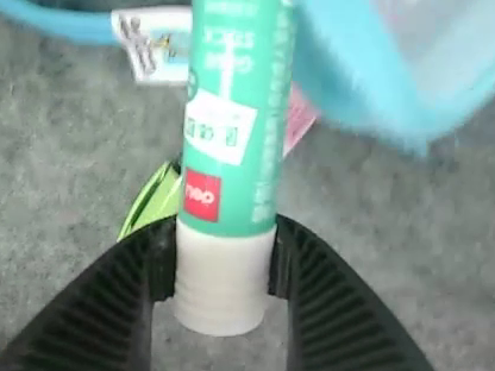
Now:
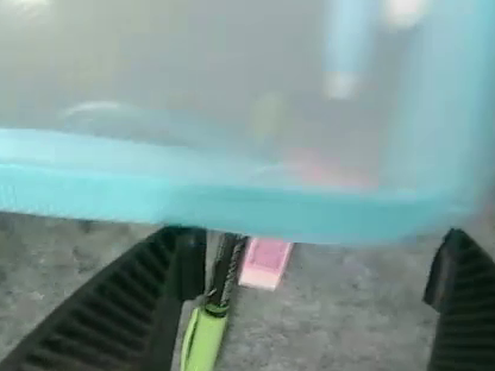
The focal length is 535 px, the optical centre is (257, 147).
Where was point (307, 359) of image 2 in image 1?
hidden
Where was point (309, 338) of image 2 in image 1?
hidden
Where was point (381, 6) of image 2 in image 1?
out of view
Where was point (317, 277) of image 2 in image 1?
[319, 178]
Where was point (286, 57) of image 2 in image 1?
out of view
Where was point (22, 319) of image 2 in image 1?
out of view
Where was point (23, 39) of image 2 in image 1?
out of view
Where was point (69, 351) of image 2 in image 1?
on the gripper
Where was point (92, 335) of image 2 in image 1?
on the gripper
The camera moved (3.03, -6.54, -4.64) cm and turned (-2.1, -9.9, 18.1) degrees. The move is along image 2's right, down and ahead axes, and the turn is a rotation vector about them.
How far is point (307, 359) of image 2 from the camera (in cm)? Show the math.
In image 1: hidden, so can't triangulate
Estimated depth ≈ 25.1 cm
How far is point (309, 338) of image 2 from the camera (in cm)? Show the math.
In image 1: hidden, so can't triangulate
Estimated depth ≈ 24.6 cm
